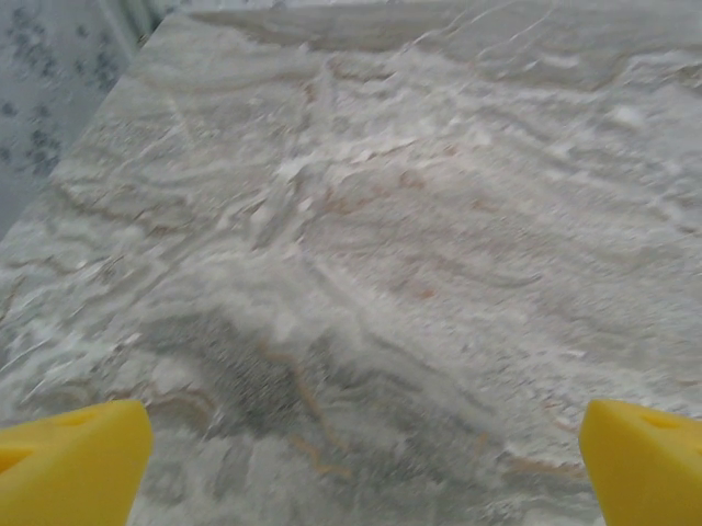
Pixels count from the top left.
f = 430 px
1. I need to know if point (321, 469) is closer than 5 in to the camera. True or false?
False.
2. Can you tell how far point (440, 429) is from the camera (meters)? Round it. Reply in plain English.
Along the camera's viewing axis, point (440, 429) is 0.16 m out.
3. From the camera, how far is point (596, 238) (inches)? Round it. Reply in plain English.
From the lens, point (596, 238) is about 8 in away.
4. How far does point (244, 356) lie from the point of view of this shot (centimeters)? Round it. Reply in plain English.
Point (244, 356) has a depth from the camera of 19 cm.
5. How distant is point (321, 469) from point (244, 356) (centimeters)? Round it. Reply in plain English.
The estimated distance from point (321, 469) to point (244, 356) is 6 cm.
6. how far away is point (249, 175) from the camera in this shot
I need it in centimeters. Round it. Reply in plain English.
In camera coordinates, point (249, 175) has a depth of 26 cm.
